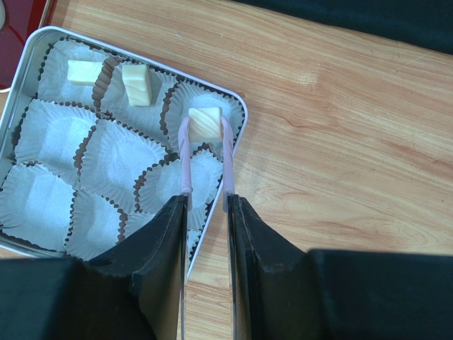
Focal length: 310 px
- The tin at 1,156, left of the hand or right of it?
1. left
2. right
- 1
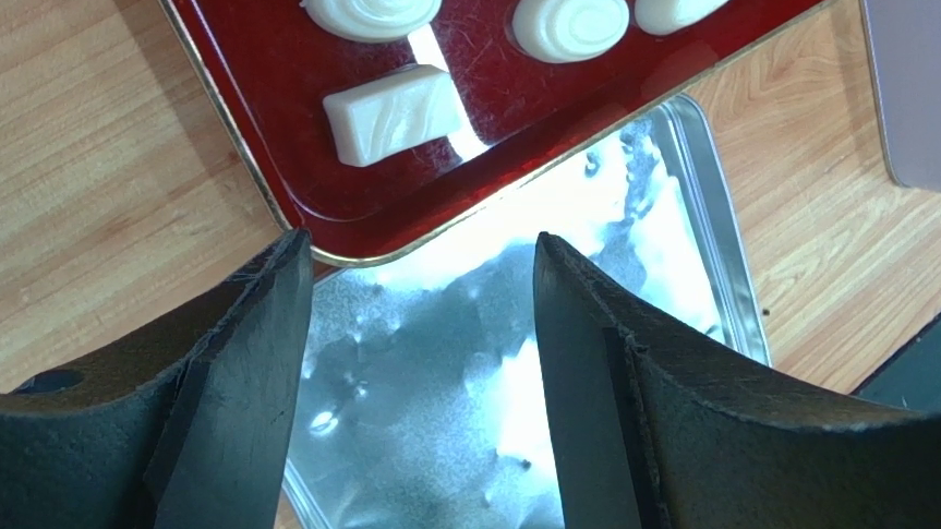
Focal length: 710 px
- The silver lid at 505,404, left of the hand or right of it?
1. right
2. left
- 1
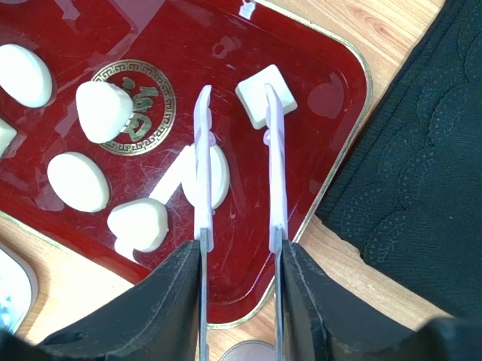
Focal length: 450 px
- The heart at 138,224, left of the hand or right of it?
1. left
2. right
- 1
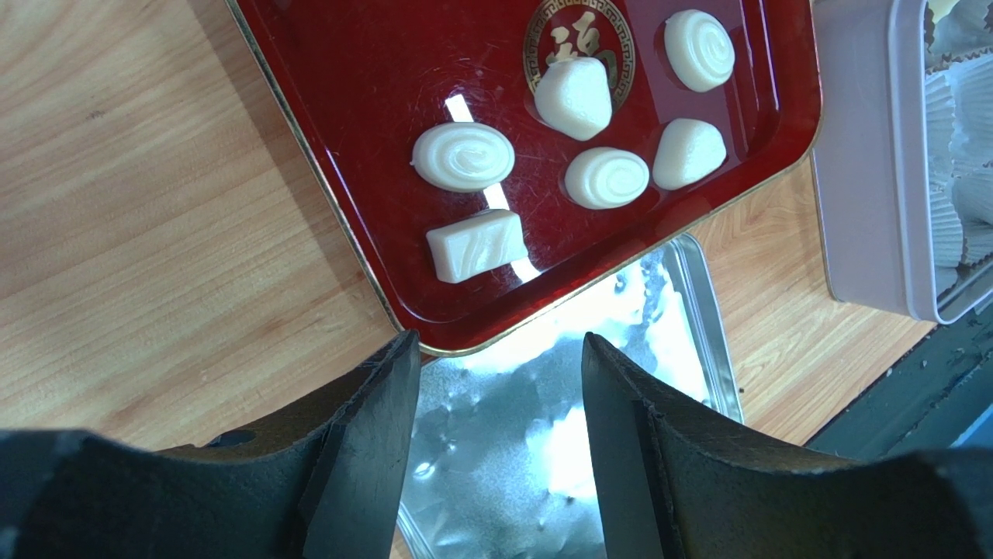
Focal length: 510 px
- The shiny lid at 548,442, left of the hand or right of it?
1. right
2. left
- 1
